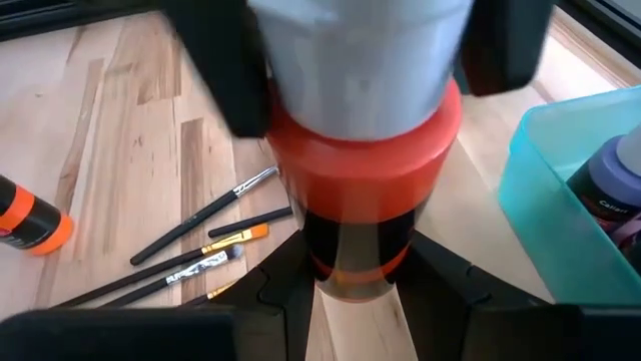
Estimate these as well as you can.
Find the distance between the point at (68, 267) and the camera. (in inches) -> About 8.8 in.
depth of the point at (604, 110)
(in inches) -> That's 7.5 in.
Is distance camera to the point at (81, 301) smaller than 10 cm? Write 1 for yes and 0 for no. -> 0
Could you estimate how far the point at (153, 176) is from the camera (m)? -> Estimated at 0.263 m.
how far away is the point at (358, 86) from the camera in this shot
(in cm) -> That's 3.8 cm.
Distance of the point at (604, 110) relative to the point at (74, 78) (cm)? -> Looks like 47.1 cm.
